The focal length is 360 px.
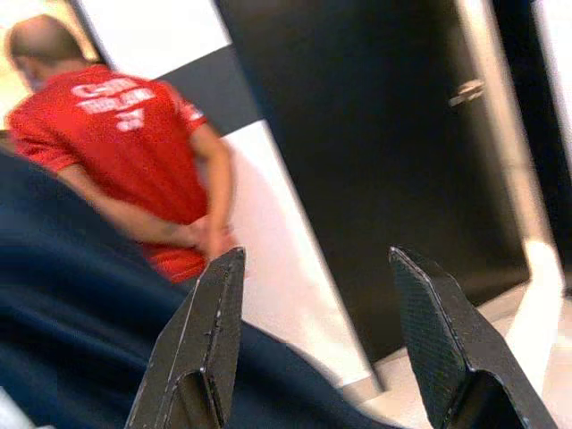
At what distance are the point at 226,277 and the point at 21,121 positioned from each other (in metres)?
0.97

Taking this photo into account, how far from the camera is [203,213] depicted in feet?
3.24

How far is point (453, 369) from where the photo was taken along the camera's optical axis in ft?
0.24

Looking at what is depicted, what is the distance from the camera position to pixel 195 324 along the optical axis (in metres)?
0.08

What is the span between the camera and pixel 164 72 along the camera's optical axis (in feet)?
3.25

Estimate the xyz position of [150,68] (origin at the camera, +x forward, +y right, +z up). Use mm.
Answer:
(984, -369, 389)

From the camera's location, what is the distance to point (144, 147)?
889mm

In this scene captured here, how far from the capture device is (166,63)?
3.233ft

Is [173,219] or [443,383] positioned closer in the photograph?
[443,383]

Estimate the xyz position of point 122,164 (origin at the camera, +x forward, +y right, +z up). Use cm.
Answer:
(86.9, -39.2, 11.2)

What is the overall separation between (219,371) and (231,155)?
3.263 feet

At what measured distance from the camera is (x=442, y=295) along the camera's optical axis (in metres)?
0.08

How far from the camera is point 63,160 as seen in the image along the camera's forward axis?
2.736 feet

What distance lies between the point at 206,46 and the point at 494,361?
1.07 meters

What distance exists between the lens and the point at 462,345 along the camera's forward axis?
0.234 feet

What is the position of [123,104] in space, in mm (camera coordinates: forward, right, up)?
(888, -399, 263)

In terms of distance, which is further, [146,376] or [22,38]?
[22,38]

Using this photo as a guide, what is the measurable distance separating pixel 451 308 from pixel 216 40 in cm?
106.2

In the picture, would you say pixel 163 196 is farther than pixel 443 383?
Yes

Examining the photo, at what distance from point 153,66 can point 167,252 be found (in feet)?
1.67
